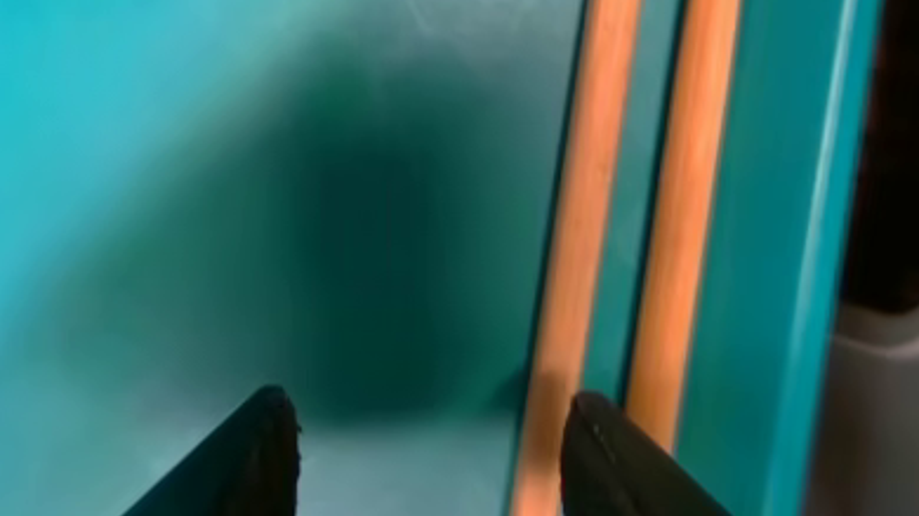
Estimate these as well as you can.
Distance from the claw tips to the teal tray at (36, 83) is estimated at 75 millimetres.
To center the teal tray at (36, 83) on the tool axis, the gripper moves 58 millimetres left and 33 millimetres up.
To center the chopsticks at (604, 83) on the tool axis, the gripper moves 26 millimetres right and 34 millimetres up.
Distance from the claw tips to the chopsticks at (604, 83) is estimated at 54 millimetres.
